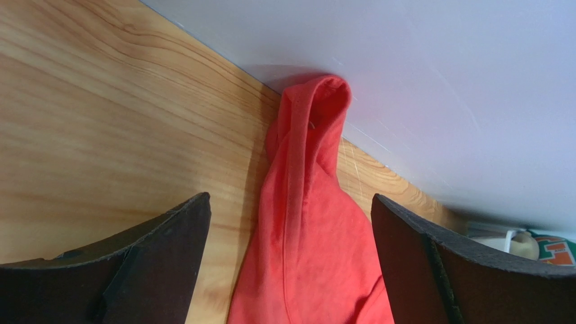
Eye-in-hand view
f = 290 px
* **L/R of the red T-shirt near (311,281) w.r.t. gripper:** Right
